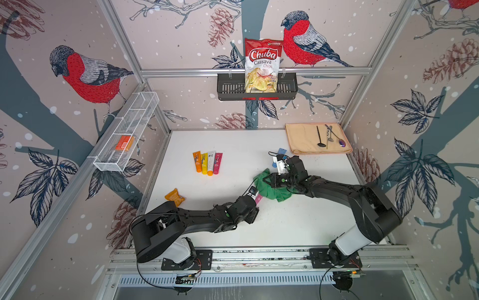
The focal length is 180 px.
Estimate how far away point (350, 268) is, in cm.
73.0
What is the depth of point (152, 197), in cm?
93.3
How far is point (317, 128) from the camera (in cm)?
122.7
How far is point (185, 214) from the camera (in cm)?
49.1
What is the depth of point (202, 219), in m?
0.532
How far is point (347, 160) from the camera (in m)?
1.088
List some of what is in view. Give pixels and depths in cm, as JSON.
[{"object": "orange toothpaste tube", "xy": [197, 155], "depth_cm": 108.7}, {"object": "black ladle", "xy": [320, 144], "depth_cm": 115.1}, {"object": "white wire shelf basket", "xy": [140, 106], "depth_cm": 91.2}, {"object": "beige cloth mat", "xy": [304, 138], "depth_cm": 117.8}, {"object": "purple spoon", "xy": [342, 143], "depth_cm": 113.9}]
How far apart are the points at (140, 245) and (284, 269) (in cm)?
56.8
